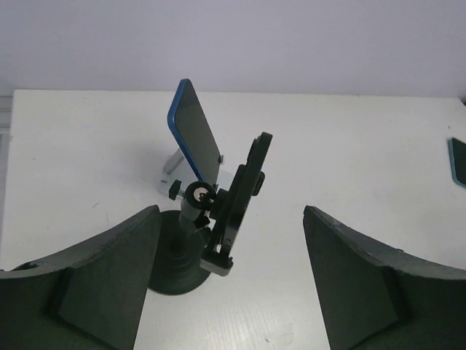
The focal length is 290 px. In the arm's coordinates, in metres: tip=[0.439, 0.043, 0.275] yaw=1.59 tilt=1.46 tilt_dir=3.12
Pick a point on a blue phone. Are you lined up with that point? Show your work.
Blue phone: pixel (195, 133)
Spot straight below the gripper: (202, 254)
Gap right in the image ~ -0.007 m
Gap up in the image ~ 0.153 m
Image right, in the arm's axes = (cos(yaw), sin(yaw)) = (cos(1.59), sin(1.59)) = (-0.019, 1.000)
Image up, in the arm's axes = (-sin(yaw), cos(yaw)) = (-1.000, -0.019)
Move = gap right * image right + gap up * image up = -0.007 * (-0.019, 1.000) + 0.153 * (-1.000, -0.019) = (-0.153, -0.010) m
Goal = tip + move = (0.439, 0.043) + (-0.153, -0.010) = (0.286, 0.033) m
Length of the move = sqrt((-0.153)**2 + (-0.010)**2) = 0.153 m
Lined up (within 0.02 m)? 0.153 >= 0.02, so no
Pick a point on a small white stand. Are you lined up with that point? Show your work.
Small white stand: pixel (172, 166)
Spot straight below the gripper: (202, 254)
Gap right in the image ~ -0.022 m
Gap up in the image ~ 0.168 m
Image right, in the arm's axes = (cos(yaw), sin(yaw)) = (cos(1.59), sin(1.59)) = (-0.019, 1.000)
Image up, in the arm's axes = (-sin(yaw), cos(yaw)) = (-1.000, -0.019)
Move = gap right * image right + gap up * image up = -0.022 * (-0.019, 1.000) + 0.168 * (-1.000, -0.019) = (-0.168, -0.025) m
Goal = tip + move = (0.439, 0.043) + (-0.168, -0.025) = (0.271, 0.018) m
Length of the move = sqrt((-0.168)**2 + (-0.025)**2) = 0.170 m
Lined up (within 0.02 m)? 0.170 >= 0.02, so no
